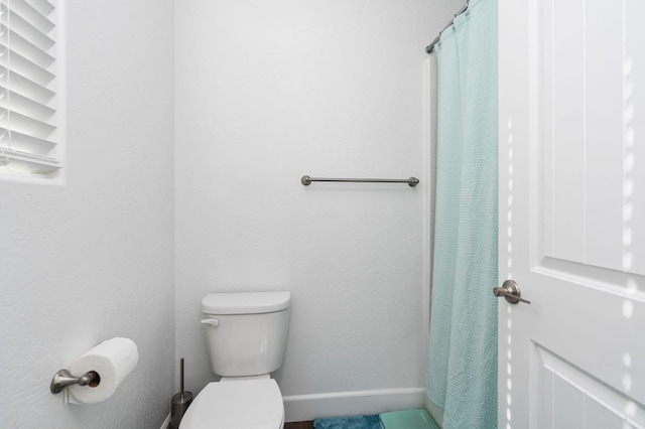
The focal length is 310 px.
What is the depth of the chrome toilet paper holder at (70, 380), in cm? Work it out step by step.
Edge pixels: (49, 385), (100, 376)
Real size ≈ 12.2 cm
Size in pixels = √((100 − 49)² + (385 − 376)²) = 52 px
Depth = focal length × real size ÷ size in pixels = 310 × 12.2 ÷ 52 = 72.7 cm
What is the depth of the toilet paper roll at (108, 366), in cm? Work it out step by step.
Edge pixels: (68, 398), (138, 351)
Real size ≈ 20.9 cm
Size in pixels = √((138 − 68)² + (398 − 351)²) = 84 px
Depth = focal length × real size ÷ size in pixels = 310 × 20.9 ÷ 84 = 77.1 cm
